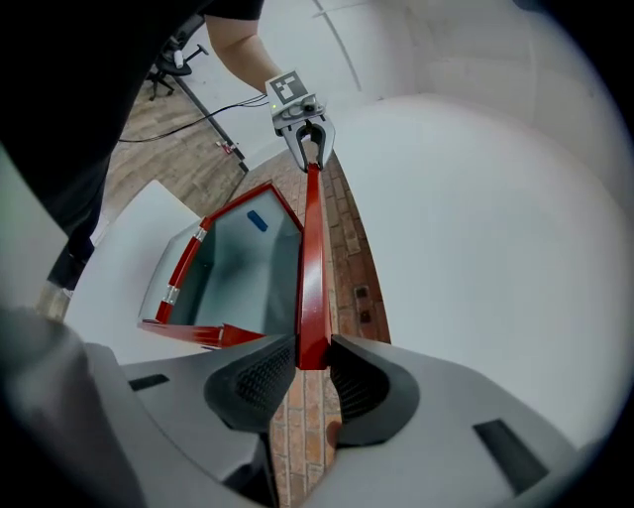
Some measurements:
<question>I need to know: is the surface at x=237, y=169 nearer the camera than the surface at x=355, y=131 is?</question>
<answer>no</answer>
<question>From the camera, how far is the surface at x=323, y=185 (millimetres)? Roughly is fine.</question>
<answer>approximately 922 millimeters</answer>
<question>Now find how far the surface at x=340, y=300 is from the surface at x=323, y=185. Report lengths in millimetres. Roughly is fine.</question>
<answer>approximately 754 millimeters</answer>
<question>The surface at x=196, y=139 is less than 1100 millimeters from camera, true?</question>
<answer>no</answer>
